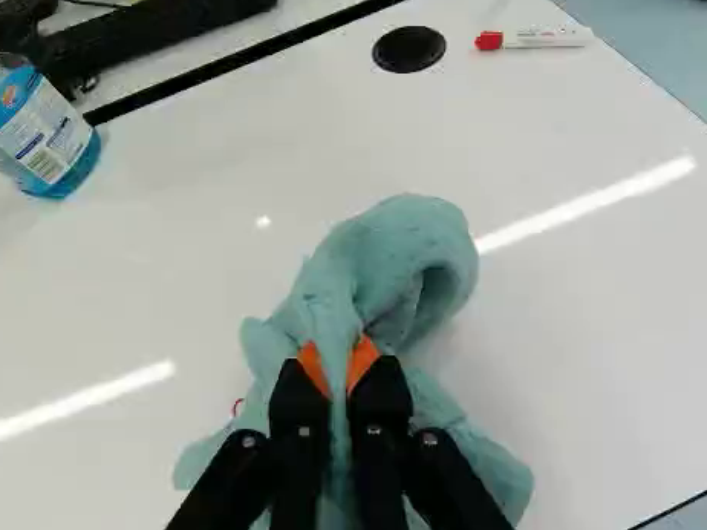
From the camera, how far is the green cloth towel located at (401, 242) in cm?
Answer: About 19.7 cm
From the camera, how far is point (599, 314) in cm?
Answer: About 29.0 cm
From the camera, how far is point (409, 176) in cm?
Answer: About 38.0 cm
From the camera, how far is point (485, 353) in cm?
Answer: About 28.6 cm
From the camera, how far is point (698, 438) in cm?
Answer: About 24.1 cm
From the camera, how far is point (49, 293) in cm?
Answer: About 36.0 cm
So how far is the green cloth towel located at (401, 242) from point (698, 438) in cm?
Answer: About 24.3 cm
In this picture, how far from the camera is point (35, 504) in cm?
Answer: About 26.1 cm
